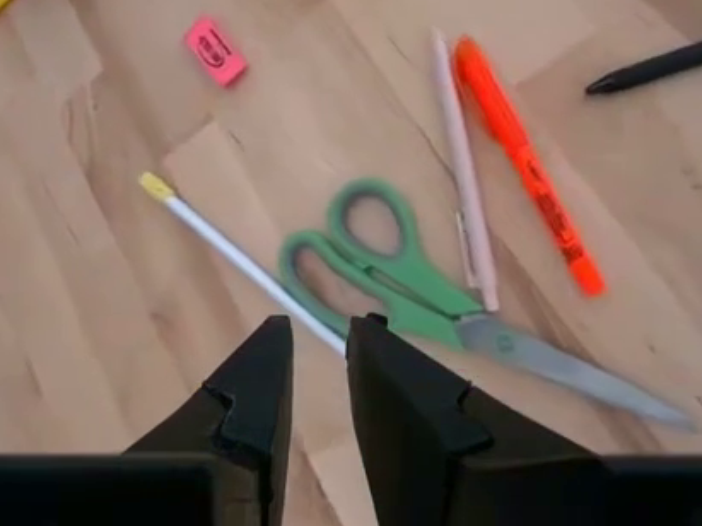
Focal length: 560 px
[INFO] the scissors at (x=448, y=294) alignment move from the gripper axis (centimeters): 7.3 right / 6.0 down
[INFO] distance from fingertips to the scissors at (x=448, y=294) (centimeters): 17.3
